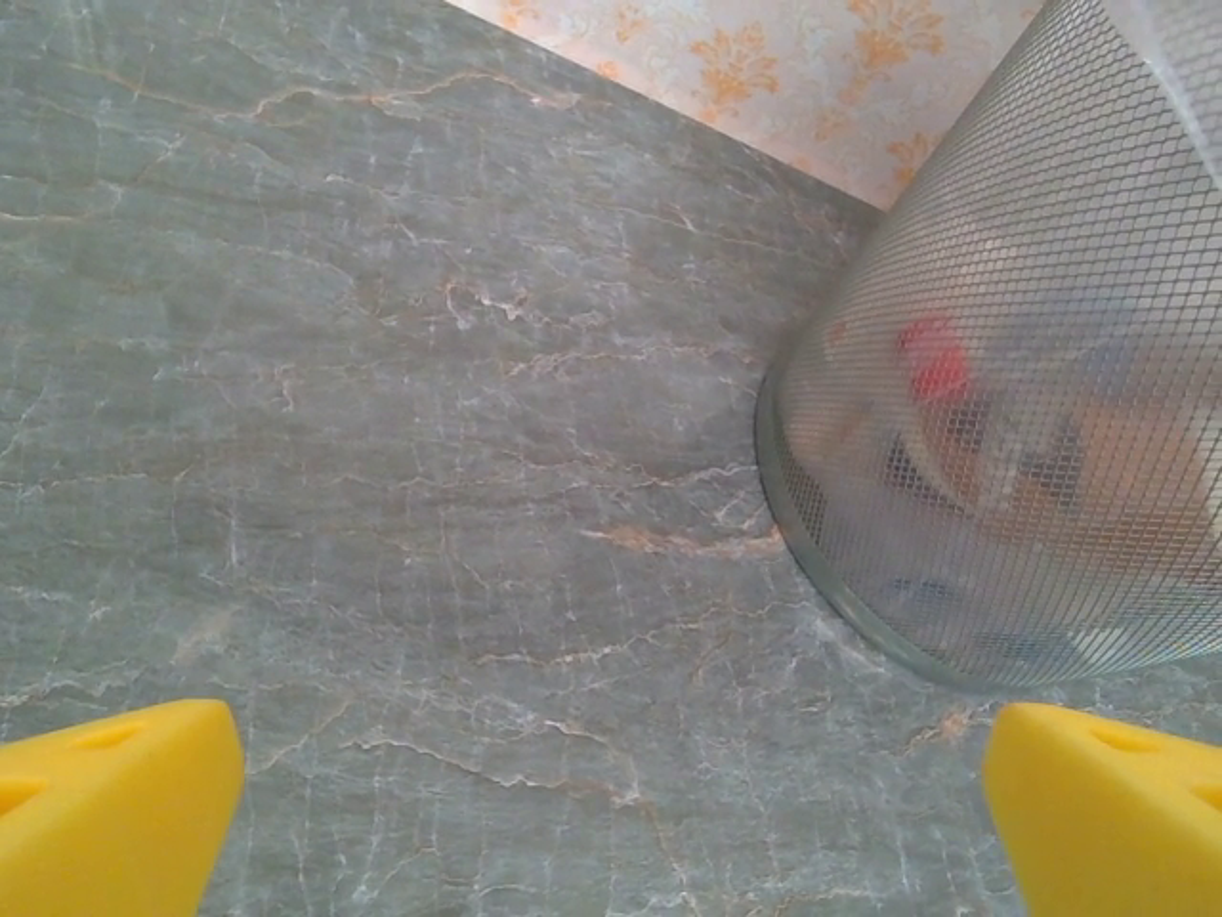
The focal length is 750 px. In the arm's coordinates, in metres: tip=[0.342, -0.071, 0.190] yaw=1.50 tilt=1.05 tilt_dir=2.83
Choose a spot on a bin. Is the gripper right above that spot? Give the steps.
Bin: at (1070, 287)
Where the gripper would land: (403, 845)
Gap right in the picture ~ 0.162 m
Gap up in the picture ~ 0.149 m
Picture right, in the arm's axes = (cos(yaw), sin(yaw)) = (cos(1.50), sin(1.50)) = (0.071, 0.997)
Picture up, in the arm's axes = (-sin(yaw), cos(yaw)) = (-0.997, 0.071)
Move = gap right * picture right + gap up * picture up = 0.162 * (0.071, 0.997) + 0.149 * (-0.997, 0.071) = (-0.137, 0.172) m
Target = tip + move = (0.342, -0.071) + (-0.137, 0.172) = (0.205, 0.101) m
Distance to move = sqrt((-0.137)**2 + 0.172**2) = 0.220 m
Lined up (within 0.02 m)? 0.220 >= 0.02, so no
